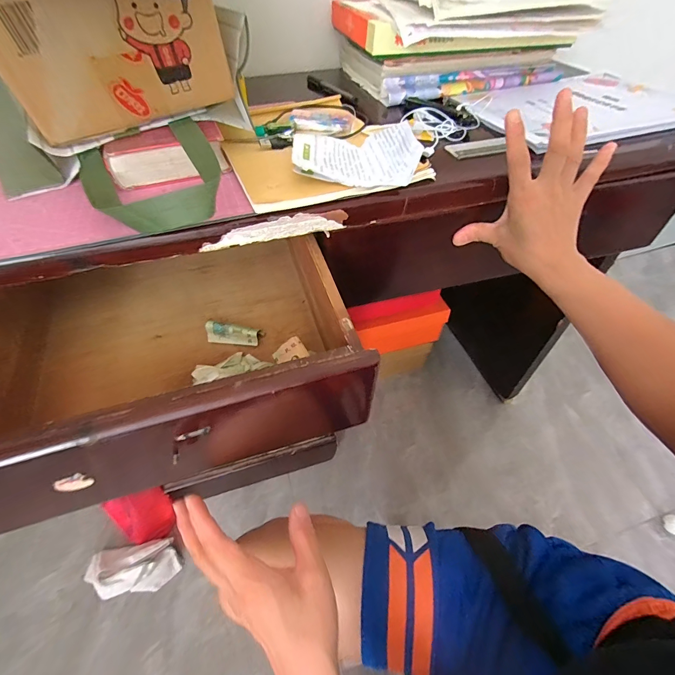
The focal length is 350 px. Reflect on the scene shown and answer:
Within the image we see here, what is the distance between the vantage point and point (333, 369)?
0.27m

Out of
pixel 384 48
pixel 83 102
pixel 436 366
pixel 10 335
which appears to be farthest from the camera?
pixel 436 366

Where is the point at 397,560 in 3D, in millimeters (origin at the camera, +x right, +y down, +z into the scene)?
(69, 257, 397)

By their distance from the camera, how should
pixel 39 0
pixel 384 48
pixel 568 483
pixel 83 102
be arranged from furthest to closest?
1. pixel 568 483
2. pixel 384 48
3. pixel 83 102
4. pixel 39 0

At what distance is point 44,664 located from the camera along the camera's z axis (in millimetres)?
647

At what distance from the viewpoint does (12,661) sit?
0.65 metres

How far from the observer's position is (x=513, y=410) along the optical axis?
0.94 m

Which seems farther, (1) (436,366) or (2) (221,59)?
(1) (436,366)

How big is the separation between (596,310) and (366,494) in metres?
0.66

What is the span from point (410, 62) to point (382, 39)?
0.07 m

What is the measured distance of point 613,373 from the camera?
336mm

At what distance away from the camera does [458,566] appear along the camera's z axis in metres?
0.39

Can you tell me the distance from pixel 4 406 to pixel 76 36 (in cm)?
33.0

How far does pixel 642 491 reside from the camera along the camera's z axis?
844 millimetres

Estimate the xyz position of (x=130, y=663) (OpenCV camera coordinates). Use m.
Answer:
(-0.384, 0.606, 0.643)

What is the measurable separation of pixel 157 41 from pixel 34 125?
0.438 ft

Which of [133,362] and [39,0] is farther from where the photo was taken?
[133,362]

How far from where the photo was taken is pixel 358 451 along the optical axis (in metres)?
0.88

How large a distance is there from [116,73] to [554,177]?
0.42 m

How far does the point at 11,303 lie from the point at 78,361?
0.289 feet

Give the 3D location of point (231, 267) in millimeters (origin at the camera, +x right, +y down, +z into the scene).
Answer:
(-150, -100, 493)

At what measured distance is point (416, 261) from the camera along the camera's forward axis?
3.276ft

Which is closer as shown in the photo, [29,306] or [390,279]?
[29,306]
